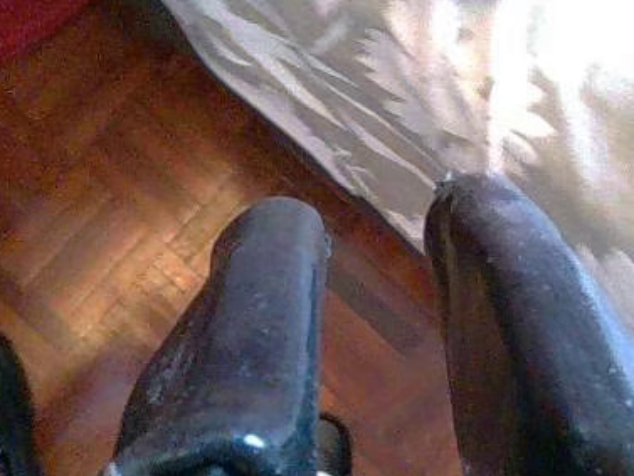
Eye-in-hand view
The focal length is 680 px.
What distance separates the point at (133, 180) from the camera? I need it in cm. 69.1 cm or so.
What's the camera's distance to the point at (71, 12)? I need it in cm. I'd estimate 70.0 cm.
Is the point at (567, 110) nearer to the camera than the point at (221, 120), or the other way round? The point at (567, 110), I think.
